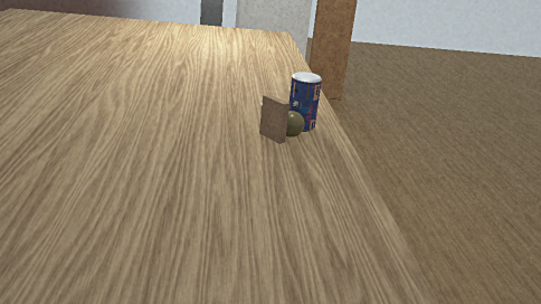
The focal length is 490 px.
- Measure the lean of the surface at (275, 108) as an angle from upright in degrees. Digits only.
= 1
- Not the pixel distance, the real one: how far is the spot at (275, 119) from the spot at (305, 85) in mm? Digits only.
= 104
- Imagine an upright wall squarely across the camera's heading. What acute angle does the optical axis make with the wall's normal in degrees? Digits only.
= 25
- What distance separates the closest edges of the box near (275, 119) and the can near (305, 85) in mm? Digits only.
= 61
